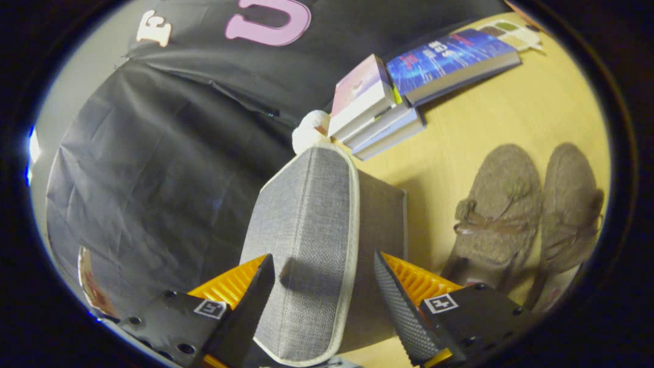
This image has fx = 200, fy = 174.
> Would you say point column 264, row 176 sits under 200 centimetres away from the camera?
Yes.
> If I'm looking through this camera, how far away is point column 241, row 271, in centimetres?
10.5 centimetres.
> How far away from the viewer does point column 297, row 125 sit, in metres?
Somewhere near 0.958 metres.
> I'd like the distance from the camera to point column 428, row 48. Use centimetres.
Around 27.3 centimetres.
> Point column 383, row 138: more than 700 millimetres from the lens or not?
No.
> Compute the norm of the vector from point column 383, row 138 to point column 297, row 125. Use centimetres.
Roughly 71.2 centimetres in a straight line.
